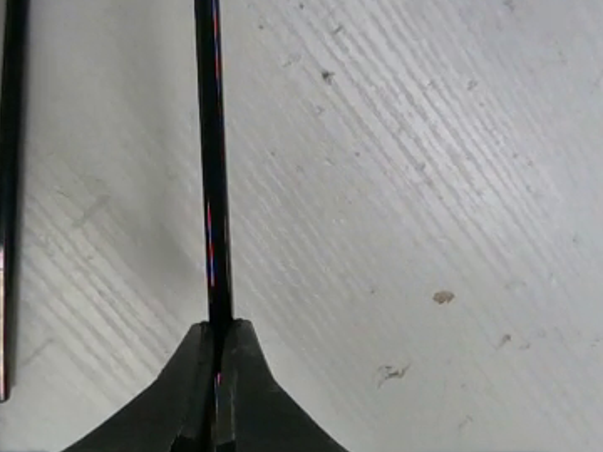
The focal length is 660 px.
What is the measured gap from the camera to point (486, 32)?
17.0cm

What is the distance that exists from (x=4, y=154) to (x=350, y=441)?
5.00 inches

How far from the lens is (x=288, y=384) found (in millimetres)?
190

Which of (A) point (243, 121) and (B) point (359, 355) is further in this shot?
(B) point (359, 355)

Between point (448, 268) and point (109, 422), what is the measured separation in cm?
12.0

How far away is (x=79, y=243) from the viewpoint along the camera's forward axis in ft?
0.552

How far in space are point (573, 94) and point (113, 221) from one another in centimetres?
12.4

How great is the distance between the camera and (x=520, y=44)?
0.172m

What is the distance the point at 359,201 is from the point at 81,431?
0.335 feet

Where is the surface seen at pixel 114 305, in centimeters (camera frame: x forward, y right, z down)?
(17.5, -5.0, 2.1)

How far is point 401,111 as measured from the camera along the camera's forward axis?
172 mm

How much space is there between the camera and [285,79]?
0.165m

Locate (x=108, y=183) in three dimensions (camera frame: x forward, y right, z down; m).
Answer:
(0.165, -0.049, -0.011)

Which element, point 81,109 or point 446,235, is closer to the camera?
point 81,109

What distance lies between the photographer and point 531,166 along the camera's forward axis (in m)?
0.182

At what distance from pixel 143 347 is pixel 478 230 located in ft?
0.319

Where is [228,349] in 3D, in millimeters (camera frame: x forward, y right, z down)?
(121, -14, 23)

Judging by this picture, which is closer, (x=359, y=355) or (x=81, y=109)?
(x=81, y=109)

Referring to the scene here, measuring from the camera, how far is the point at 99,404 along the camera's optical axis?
0.182m

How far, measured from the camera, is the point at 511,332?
196 mm
